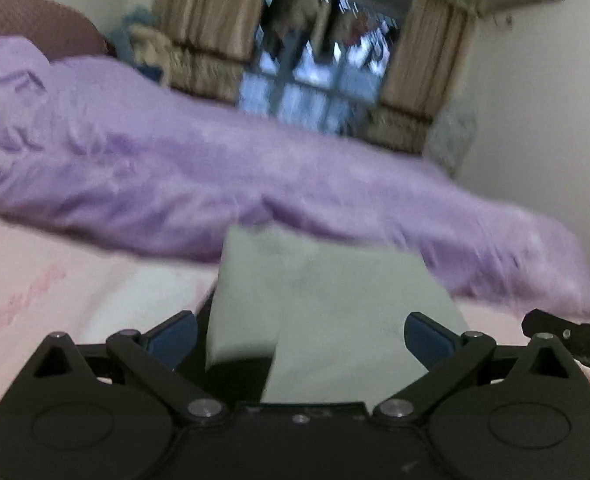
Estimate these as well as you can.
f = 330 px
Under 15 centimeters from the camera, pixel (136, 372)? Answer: Yes.
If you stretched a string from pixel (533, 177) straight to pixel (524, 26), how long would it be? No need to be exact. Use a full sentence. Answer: Going straight from pixel (533, 177) to pixel (524, 26) covers 120 centimeters.
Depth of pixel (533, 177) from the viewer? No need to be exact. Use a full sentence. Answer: Measured from the camera, pixel (533, 177) is 155 centimeters away.
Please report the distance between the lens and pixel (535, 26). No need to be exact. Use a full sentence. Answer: Measured from the camera, pixel (535, 26) is 146 centimeters away.
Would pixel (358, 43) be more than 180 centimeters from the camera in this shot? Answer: Yes.
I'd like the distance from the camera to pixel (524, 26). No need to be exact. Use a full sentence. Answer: The camera sees pixel (524, 26) at a depth of 157 centimeters.
